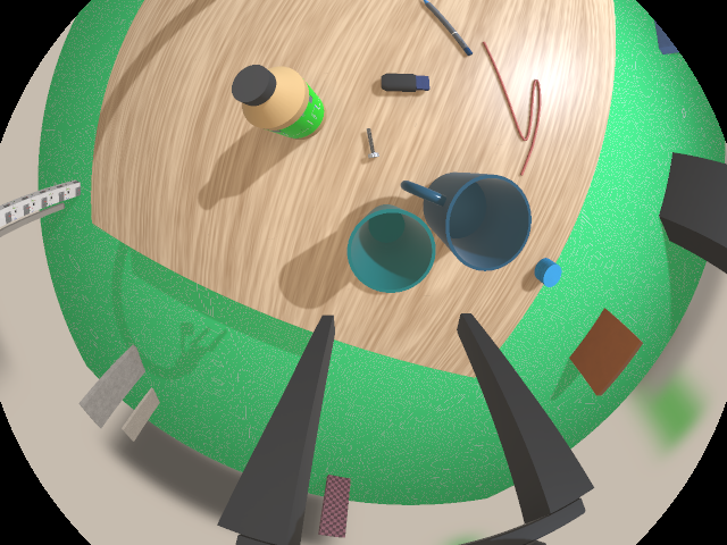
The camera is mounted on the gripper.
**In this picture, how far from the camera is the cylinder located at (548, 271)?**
Around 26.4 centimetres.

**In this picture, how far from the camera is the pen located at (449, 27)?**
Around 16.4 centimetres.

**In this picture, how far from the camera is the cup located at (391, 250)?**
Around 26.5 centimetres.

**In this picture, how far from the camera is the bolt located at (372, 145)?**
Around 23.6 centimetres.

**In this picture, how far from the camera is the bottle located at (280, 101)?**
Around 13.9 centimetres.

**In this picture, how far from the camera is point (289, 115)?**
Around 15.4 centimetres.

